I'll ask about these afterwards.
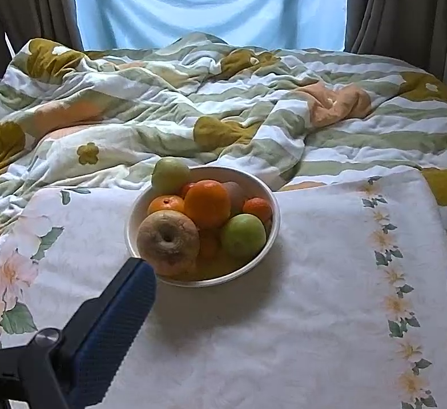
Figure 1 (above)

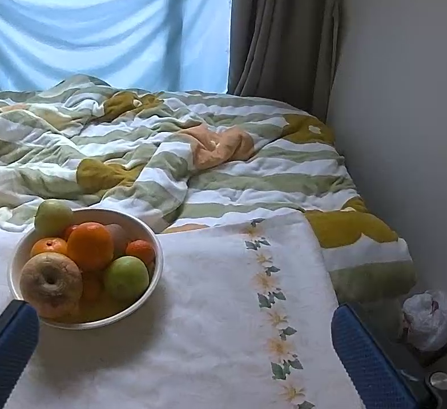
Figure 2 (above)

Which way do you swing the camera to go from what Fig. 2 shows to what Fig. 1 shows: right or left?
Left
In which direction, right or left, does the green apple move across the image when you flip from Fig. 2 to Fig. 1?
Right
